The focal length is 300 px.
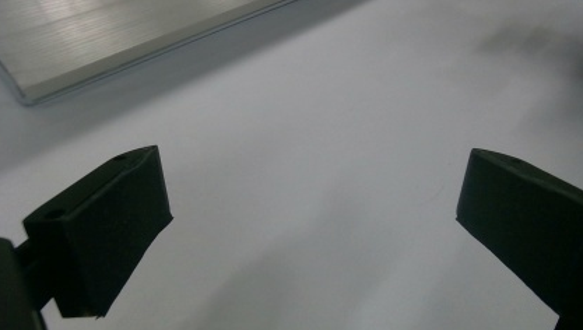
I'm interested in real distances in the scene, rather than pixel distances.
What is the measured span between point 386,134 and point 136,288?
171 millimetres

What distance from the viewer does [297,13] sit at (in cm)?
29.8

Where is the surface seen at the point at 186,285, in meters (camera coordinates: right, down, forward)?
(-0.048, 0.056, 0.139)

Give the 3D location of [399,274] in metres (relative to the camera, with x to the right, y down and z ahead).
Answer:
(0.054, 0.055, 0.150)

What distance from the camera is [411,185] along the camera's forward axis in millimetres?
184

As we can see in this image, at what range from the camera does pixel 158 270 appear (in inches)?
5.61

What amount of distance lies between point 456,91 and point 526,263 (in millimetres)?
215

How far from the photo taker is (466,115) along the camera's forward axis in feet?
0.75

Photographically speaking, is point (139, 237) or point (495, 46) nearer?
point (139, 237)

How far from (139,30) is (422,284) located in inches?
10.19

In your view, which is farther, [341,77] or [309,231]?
[341,77]

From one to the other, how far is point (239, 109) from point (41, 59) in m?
0.14

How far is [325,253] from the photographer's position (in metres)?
0.15

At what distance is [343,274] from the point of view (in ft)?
0.49

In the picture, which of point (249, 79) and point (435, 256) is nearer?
point (435, 256)

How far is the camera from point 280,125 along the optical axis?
0.674ft

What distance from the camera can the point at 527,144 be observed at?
21.3cm
